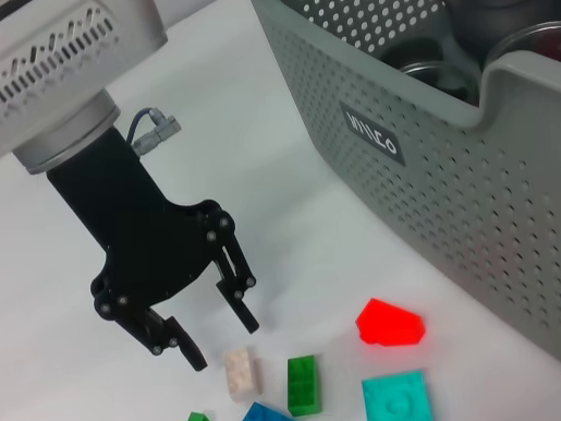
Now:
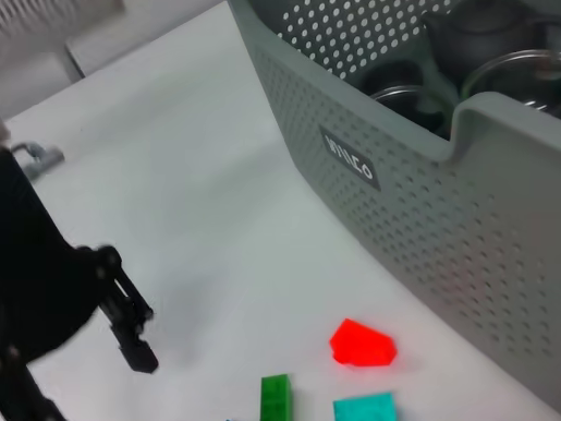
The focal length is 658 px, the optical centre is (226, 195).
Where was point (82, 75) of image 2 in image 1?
hidden
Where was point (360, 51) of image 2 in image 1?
[378, 30]
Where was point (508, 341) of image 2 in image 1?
[540, 314]
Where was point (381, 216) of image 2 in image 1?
[407, 193]
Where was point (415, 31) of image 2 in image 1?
[433, 8]
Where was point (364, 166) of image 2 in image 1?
[388, 141]
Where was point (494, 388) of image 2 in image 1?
[526, 364]
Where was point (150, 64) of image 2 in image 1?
[165, 53]
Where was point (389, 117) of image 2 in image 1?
[413, 86]
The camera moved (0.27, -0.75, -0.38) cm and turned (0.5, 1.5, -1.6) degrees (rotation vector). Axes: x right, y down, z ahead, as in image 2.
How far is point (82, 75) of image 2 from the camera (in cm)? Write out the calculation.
Same point in image 1: hidden, so can't triangulate
Estimated depth ~ 81.6 cm
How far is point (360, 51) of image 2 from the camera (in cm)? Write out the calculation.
Same point in image 1: (378, 30)
Lens distortion: small
Without the rotation = (378, 30) rotated by (-0.5, -1.5, 1.6) degrees = (364, 41)
Parallax in y = 41 - 51 = -10 px
Pixels from centre = 41 - 195 = -154 px
Depth = (focal length * move down - pixels from centre * move ahead) / parallax = (658 * (-0.75) - (-154) * (-0.38)) / (-10) = (-493.5 - 58.52) / (-10) = -552.02 / (-10) = 55.2 cm
